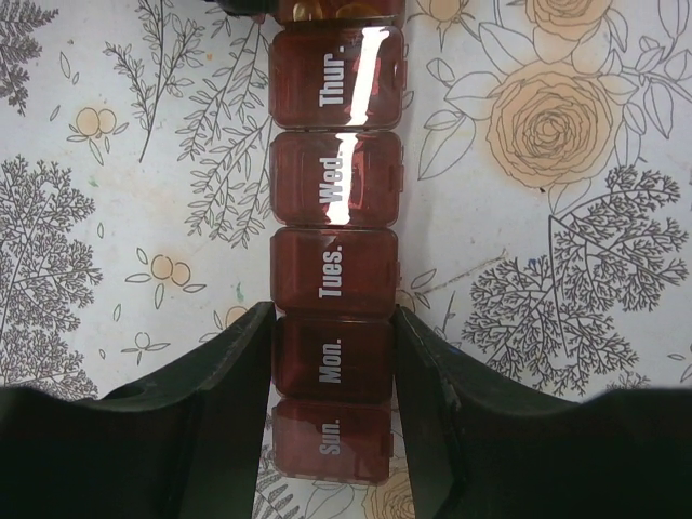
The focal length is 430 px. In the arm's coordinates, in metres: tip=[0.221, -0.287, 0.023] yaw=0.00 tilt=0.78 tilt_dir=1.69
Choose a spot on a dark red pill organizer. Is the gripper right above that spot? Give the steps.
Dark red pill organizer: at (337, 75)
Spot straight below the gripper: (333, 314)
Error right in the picture ≈ 0.004 m
Error up in the picture ≈ 0.074 m
Picture right, in the arm's axes = (cos(yaw), sin(yaw)) = (cos(0.00), sin(0.00)) = (1.000, 0.000)
Picture up, in the arm's axes = (-sin(yaw), cos(yaw)) = (0.000, 1.000)
Move = error right * picture right + error up * picture up = 0.004 * (1.000, 0.000) + 0.074 * (0.000, 1.000) = (0.004, 0.074) m
Target = tip + move = (0.221, -0.287) + (0.004, 0.074) = (0.225, -0.213) m
Length of the move = sqrt(0.004^2 + 0.074^2) = 0.074 m
Lined up (within 0.02 m)? 0.074 >= 0.02, so no
